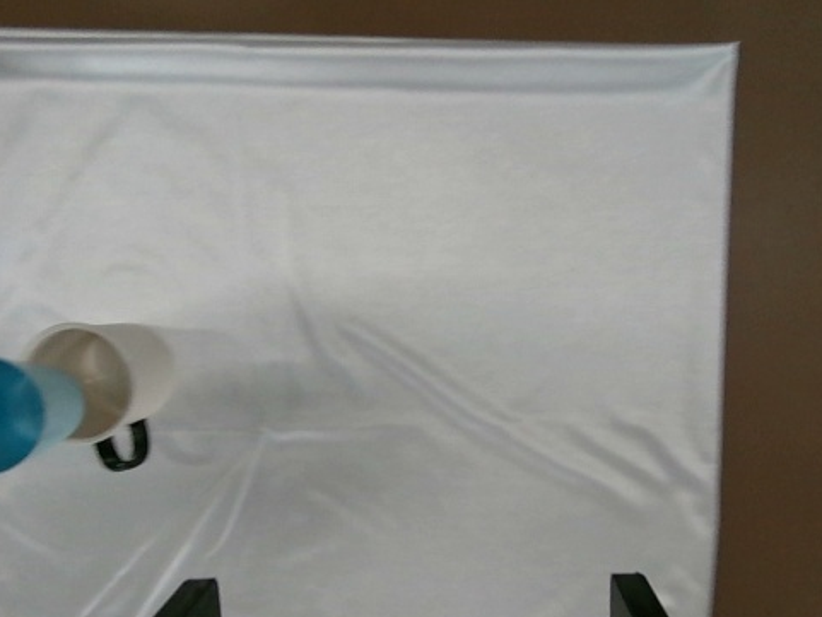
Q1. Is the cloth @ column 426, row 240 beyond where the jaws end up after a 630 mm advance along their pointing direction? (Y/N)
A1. N

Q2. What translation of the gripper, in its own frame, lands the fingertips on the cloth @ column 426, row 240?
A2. 14 mm left, 100 mm up, 375 mm forward

